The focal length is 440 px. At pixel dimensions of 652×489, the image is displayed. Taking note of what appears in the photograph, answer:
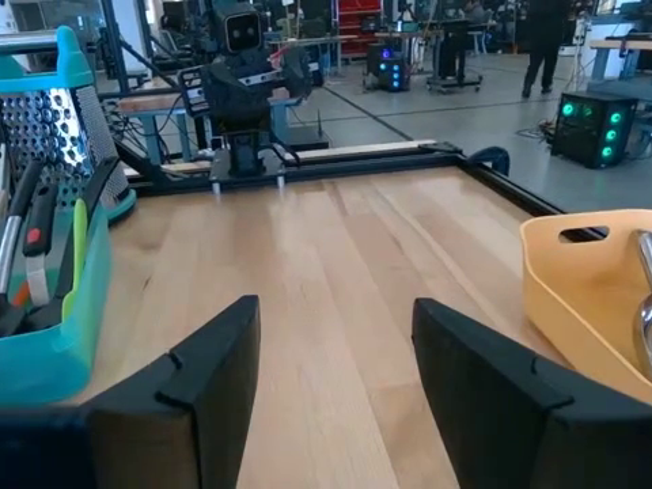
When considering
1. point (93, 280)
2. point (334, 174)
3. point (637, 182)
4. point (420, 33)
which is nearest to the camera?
point (93, 280)

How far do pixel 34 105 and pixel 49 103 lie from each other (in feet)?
0.066

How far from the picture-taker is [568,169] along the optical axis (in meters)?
3.401

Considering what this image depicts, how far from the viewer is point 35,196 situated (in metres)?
0.481

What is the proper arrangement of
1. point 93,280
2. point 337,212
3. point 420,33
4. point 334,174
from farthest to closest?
1. point 420,33
2. point 334,174
3. point 337,212
4. point 93,280

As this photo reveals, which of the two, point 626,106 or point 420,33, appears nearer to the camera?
point 626,106

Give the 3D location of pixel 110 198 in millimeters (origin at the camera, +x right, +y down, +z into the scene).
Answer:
(-305, -64, 603)

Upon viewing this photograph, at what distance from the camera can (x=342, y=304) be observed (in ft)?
1.377

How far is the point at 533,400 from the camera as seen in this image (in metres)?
0.063

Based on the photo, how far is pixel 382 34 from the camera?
5.178 meters

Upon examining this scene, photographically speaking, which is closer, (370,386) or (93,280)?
(370,386)

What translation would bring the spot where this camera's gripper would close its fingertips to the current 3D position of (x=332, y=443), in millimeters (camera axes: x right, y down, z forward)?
(0, 109, 171)

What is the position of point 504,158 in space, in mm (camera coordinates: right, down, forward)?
(292, -141, 738)

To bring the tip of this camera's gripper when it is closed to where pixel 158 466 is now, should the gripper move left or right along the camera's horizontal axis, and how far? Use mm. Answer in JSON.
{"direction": "left", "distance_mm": 22}

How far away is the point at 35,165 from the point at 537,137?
4.310 m

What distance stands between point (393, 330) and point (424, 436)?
0.361 feet

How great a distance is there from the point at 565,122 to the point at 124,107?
3.314m

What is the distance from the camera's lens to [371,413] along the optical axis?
30.3 centimetres

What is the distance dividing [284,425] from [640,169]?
3.879m

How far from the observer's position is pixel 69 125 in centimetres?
54.7

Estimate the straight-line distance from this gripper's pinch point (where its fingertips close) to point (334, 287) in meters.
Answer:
0.341

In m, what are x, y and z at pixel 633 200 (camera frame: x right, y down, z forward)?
(1.874, -0.269, 2.785)

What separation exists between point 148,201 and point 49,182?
0.163 meters

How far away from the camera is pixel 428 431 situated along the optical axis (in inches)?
11.38

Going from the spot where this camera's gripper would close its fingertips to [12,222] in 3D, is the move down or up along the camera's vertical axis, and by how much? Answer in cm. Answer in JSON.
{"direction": "up", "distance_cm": 4.2}

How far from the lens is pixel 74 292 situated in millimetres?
359

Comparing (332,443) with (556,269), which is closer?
(332,443)
